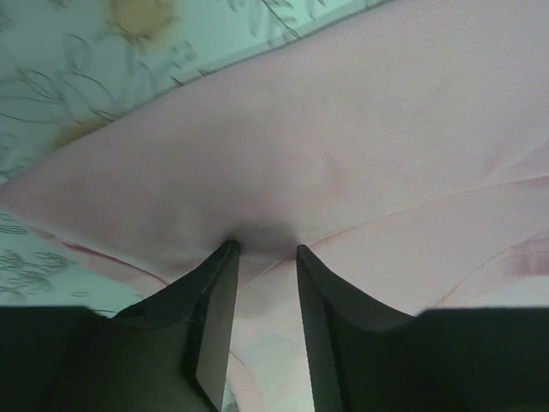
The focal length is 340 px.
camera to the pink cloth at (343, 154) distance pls 0.132 meters.
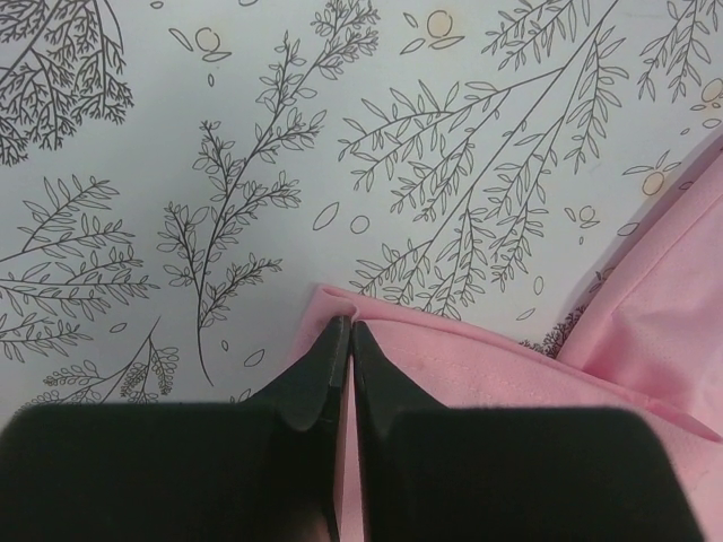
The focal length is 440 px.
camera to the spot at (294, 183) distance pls 0.134 meters.
